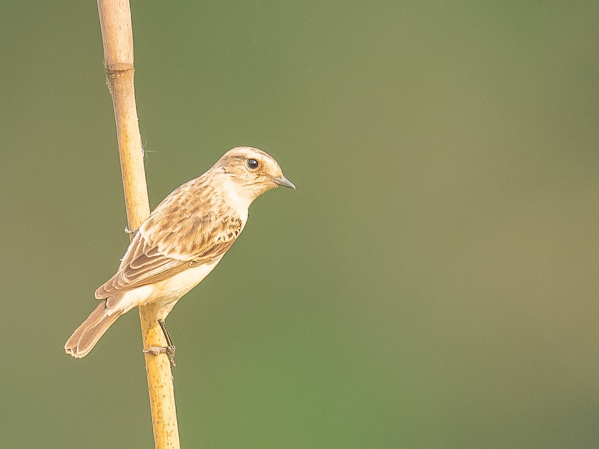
In this picture, how far from the camera is the small brown bird seen at x=180, y=241?
(A) 90 centimetres (B) 46 centimetres (C) 346 centimetres (D) 176 centimetres
B
I want to know how far the point at x=177, y=237 is from the camera.
(A) 45 centimetres (B) 7 centimetres (C) 13 centimetres (D) 24 centimetres
A
What's the distance from my viewpoint to the point at x=233, y=205?
(A) 96 centimetres (B) 67 centimetres (C) 136 centimetres (D) 47 centimetres
D
Range to the point at x=113, y=301?
(A) 11 centimetres (B) 42 centimetres (C) 22 centimetres (D) 80 centimetres
B
Is the point at x=157, y=379 in excess of 20 centimetres from the lens?
(A) No (B) Yes
B
